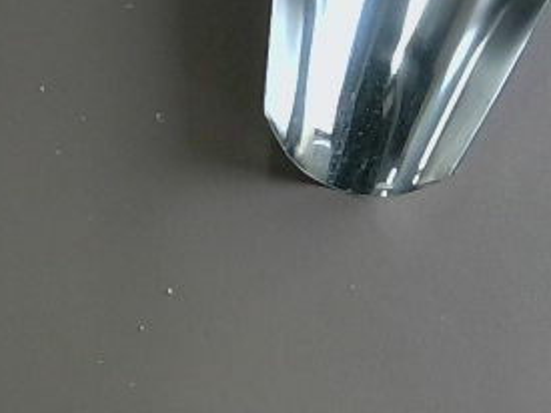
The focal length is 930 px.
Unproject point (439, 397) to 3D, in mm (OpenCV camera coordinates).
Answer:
(59, 68, 327)

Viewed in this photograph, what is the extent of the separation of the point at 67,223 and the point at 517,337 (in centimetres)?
16.8

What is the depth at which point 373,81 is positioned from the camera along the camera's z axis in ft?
1.090

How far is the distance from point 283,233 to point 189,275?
37 millimetres

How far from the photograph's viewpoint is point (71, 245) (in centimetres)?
33.5

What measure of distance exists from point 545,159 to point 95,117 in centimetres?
16.5

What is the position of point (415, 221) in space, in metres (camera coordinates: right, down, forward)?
(0.051, 0.006, 0.336)

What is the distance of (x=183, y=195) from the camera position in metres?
0.338

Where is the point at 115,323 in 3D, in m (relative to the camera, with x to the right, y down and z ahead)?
(-0.058, 0.042, 0.331)

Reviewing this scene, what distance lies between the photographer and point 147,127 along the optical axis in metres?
0.341

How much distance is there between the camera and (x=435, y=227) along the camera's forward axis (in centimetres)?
33.6

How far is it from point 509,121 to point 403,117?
0.042 meters

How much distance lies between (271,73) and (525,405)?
0.148 m

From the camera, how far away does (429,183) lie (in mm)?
323

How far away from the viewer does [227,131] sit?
1.119 feet

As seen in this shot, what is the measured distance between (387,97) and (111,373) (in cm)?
13.9

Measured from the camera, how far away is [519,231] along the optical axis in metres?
0.335

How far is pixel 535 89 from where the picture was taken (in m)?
0.343
